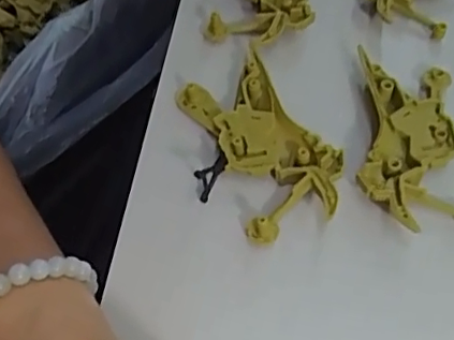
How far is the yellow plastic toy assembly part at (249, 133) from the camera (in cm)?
29.9
